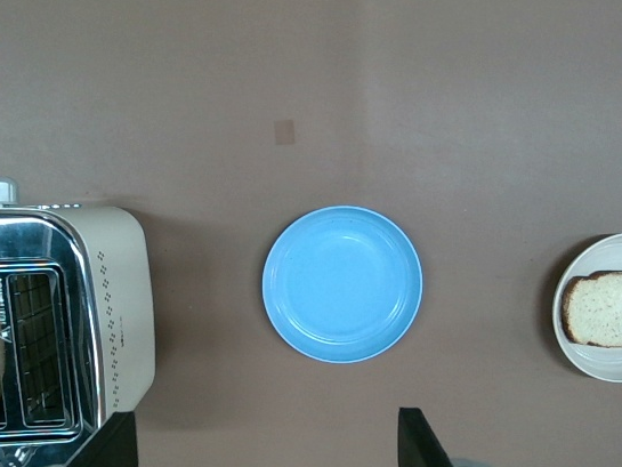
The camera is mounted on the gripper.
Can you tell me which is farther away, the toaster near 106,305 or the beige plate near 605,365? The beige plate.
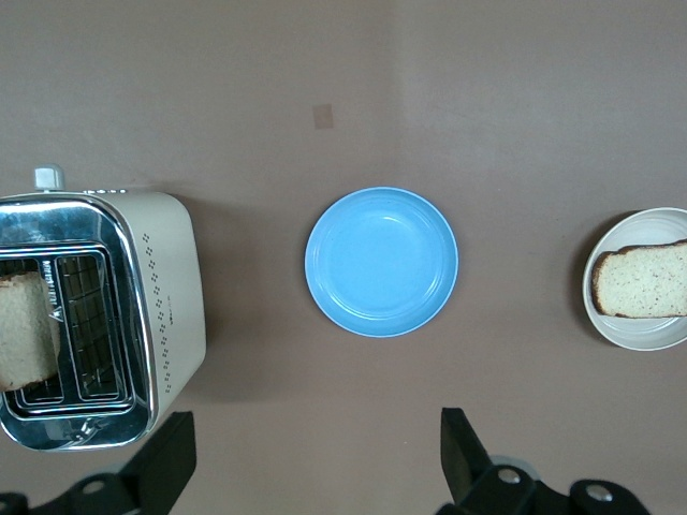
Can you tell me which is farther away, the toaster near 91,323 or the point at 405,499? The point at 405,499.
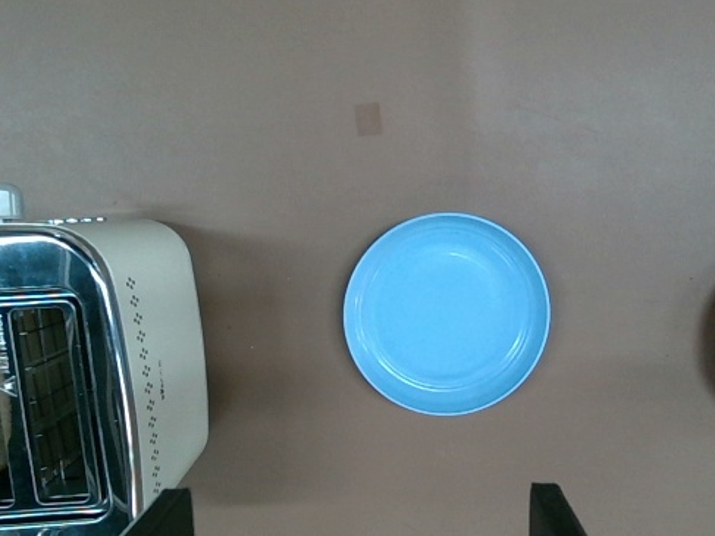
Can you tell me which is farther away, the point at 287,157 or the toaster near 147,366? The point at 287,157.
